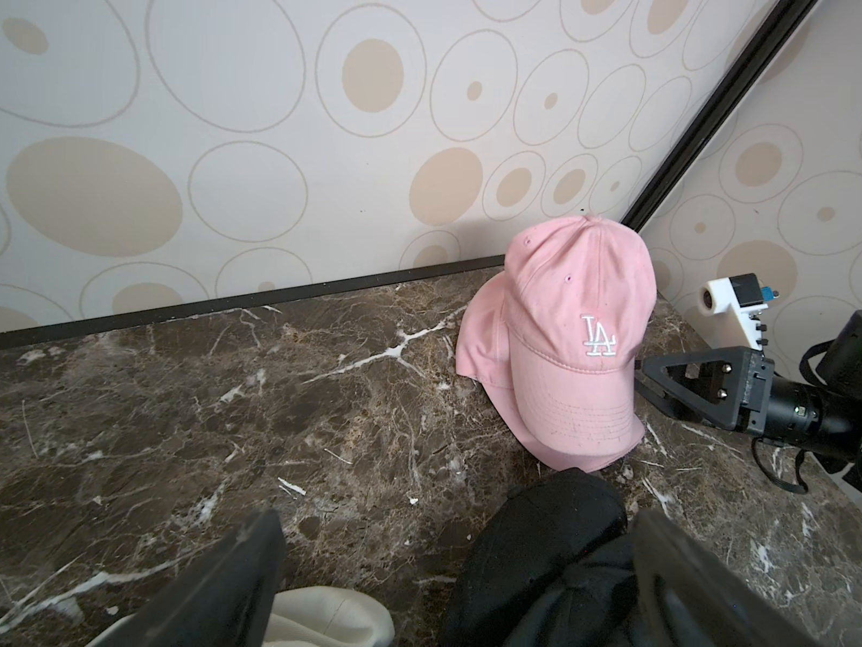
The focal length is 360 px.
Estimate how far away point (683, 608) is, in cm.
7.5
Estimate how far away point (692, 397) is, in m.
0.313
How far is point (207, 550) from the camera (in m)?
0.265
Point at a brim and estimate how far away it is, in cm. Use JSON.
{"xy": [575, 410], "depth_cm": 34.1}
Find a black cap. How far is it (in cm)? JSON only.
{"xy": [554, 522], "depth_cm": 27.3}
